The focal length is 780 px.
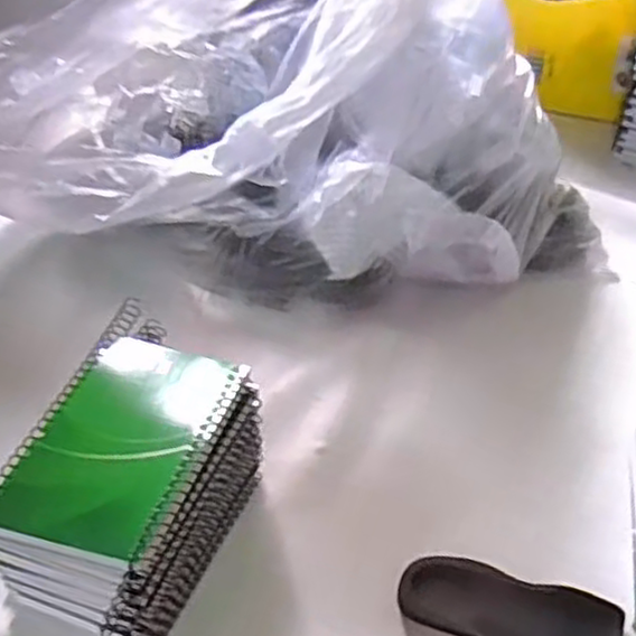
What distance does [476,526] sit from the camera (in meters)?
0.467

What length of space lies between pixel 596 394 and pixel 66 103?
44.5 centimetres

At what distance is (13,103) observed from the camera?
1.912ft

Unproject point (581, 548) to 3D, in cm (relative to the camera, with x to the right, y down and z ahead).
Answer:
(15.7, 13.7, 44.9)

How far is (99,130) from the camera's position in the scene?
61.7 centimetres

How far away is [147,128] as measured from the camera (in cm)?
64.4

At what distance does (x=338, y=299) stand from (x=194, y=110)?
0.722 ft

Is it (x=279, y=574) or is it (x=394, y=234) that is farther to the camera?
(x=394, y=234)

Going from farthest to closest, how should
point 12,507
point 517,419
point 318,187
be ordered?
point 318,187 → point 517,419 → point 12,507

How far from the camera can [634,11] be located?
74.1 cm

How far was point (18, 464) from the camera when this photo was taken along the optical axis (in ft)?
1.302

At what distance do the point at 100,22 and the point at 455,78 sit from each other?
0.271 m

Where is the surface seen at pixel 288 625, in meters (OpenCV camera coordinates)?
(-0.015, 0.167, 0.421)

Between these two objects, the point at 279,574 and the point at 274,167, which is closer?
the point at 279,574

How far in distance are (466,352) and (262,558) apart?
220mm

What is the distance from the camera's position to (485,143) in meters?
0.623

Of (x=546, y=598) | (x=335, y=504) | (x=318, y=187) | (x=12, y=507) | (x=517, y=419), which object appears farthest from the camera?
(x=318, y=187)

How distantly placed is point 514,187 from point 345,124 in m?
0.142

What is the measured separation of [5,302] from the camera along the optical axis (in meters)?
0.632

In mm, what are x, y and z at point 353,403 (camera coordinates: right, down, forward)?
(26, 60, 545)

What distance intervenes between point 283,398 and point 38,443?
186 mm

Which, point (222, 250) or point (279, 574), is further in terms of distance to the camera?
point (222, 250)

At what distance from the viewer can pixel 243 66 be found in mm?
683
